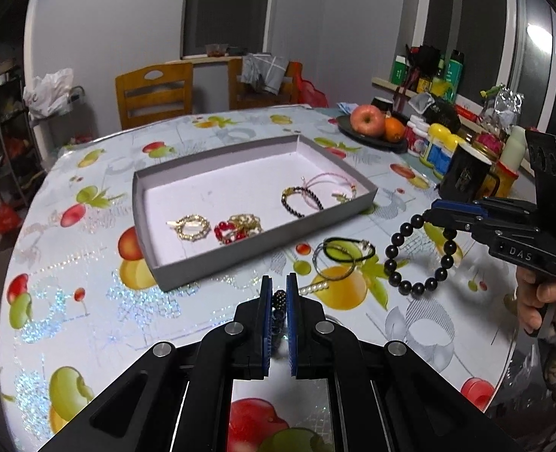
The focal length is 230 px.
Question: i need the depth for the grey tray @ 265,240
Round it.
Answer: 23 cm.

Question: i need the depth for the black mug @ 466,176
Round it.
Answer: 31 cm.

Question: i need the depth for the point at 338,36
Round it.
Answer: 104 cm.

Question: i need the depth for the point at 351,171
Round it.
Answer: 33 cm.

